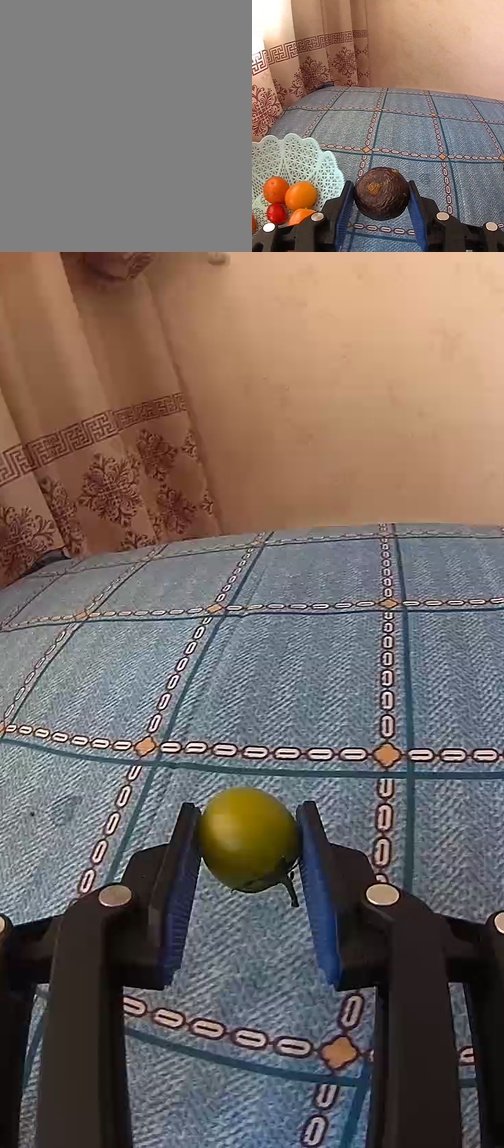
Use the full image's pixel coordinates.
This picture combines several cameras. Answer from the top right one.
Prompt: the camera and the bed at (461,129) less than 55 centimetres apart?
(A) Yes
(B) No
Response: (A)

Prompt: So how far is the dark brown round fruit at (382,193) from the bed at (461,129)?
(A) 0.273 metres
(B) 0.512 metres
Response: (A)

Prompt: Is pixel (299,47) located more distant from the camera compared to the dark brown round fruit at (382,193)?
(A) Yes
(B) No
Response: (A)

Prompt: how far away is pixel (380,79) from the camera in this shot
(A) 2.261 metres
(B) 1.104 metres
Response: (B)

